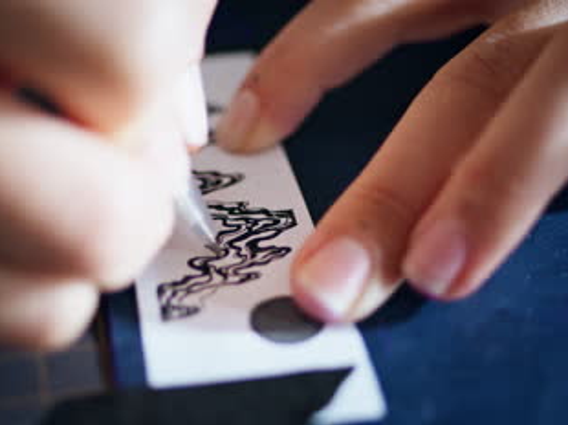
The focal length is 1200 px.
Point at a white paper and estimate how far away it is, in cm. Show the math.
Location: (235, 301)
Opposite edges: (206, 63), (316, 422)
Apparent span = √((316 - 206)² + (422 - 63)²) = 375 px
True span ≈ 8.5 cm
Depth = focal length × true span / apparent span = 1200 × 8.5 / 375 = 27.2 cm
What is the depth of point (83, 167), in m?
0.218
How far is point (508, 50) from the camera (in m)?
0.311
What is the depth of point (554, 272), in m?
0.290
